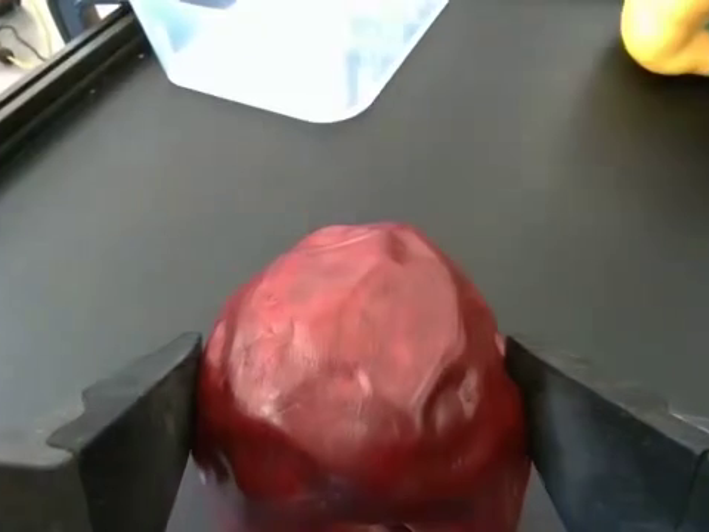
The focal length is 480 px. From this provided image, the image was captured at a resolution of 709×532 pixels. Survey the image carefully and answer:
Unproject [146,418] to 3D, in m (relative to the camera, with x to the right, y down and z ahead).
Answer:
(-0.029, 0.021, 0.064)

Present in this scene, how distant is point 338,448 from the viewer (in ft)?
0.238

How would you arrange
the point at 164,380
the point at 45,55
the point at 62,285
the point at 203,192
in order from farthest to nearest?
1. the point at 45,55
2. the point at 203,192
3. the point at 62,285
4. the point at 164,380

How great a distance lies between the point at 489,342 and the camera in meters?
0.090

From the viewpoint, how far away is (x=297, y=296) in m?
0.087

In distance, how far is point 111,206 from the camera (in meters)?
0.193

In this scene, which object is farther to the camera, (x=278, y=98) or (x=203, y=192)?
(x=278, y=98)

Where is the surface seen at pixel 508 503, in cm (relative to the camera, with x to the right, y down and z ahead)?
(2.7, 4.2, 8.7)

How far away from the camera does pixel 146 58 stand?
25.6cm

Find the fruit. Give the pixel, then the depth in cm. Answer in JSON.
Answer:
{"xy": [361, 362], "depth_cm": 7.8}

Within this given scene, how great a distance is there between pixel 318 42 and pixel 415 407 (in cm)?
17.1

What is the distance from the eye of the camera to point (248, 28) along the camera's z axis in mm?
202

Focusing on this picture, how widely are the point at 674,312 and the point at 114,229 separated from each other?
200 mm

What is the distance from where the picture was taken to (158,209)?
19.0cm

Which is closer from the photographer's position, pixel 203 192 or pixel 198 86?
pixel 203 192

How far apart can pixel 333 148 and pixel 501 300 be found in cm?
9.6

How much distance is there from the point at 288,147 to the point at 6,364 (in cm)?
13.6

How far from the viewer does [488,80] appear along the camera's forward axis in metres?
0.229
